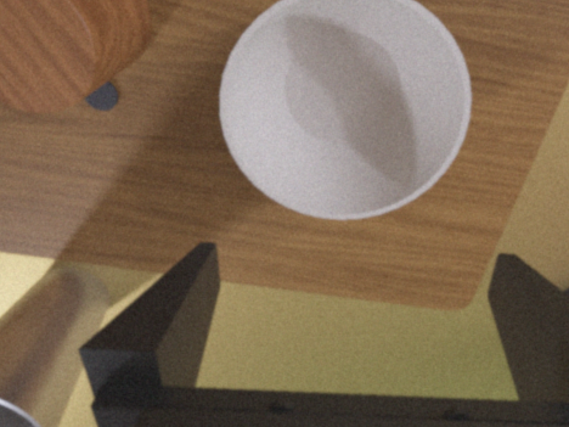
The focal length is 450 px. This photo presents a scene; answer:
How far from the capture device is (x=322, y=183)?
251 mm

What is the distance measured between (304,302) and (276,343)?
0.050 meters

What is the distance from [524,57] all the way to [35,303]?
323 mm

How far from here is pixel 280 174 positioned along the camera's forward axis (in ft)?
0.800

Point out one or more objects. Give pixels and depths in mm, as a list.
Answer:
- cylinder (45, 28): 173 mm
- coin (103, 97): 255 mm
- bowl (345, 101): 241 mm
- cup (13, 376): 257 mm

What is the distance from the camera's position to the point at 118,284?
0.340 metres

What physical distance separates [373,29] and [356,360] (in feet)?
0.852

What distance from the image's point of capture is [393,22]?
0.668 feet

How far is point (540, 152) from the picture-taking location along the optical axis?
0.252 m

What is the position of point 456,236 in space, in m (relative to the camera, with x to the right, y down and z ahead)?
(0.114, 0.015, 0.291)

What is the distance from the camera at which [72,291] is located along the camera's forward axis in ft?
1.036

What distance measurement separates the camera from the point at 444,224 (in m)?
0.286

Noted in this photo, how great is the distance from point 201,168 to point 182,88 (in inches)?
2.02

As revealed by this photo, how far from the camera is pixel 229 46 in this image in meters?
0.234

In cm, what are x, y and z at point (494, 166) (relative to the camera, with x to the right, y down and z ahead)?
(12.7, -2.8, 25.9)
